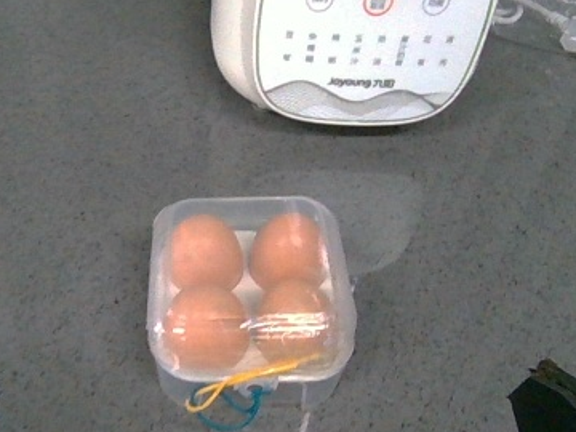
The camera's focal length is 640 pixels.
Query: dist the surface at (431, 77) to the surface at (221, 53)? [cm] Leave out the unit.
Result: 15.1
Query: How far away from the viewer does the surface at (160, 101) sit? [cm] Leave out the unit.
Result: 51.7
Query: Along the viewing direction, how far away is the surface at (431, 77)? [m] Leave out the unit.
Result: 0.463
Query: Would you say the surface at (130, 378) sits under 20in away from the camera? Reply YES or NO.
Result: YES
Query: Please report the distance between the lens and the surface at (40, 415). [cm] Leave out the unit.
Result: 30.4
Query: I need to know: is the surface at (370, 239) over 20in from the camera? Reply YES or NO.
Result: NO
